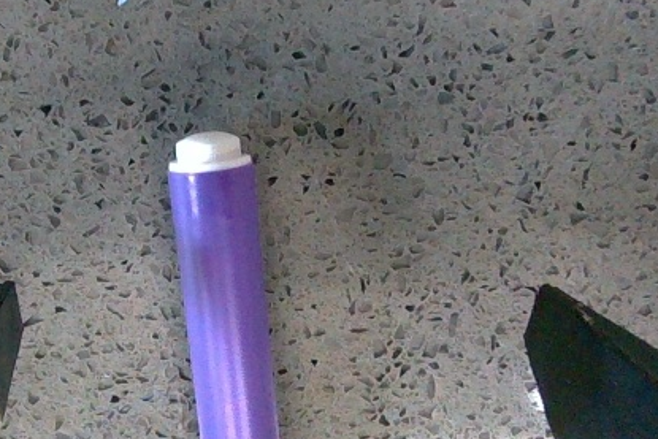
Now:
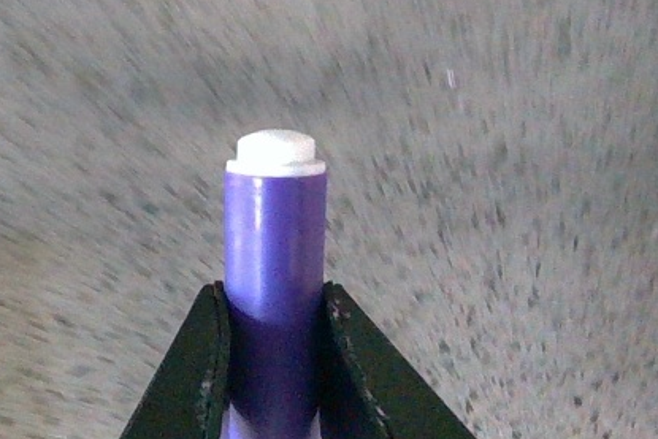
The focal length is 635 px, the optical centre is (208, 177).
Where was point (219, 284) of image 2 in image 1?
on the gripper
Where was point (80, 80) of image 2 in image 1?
out of view
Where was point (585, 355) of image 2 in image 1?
[638, 282]
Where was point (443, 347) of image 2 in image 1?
[466, 279]
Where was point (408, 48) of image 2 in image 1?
out of view
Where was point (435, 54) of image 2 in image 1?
out of view
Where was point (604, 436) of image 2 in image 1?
hidden
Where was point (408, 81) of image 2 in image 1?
out of view
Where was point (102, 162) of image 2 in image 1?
[35, 65]
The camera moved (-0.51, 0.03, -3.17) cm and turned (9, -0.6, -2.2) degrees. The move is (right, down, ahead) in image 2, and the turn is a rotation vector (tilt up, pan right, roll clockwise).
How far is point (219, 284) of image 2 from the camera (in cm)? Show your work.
In image 1: it moves with the camera, so can't triangulate
Estimated depth ≈ 9.9 cm
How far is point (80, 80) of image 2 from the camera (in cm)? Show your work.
In image 1: out of view, so can't triangulate
Estimated depth ≈ 15.4 cm
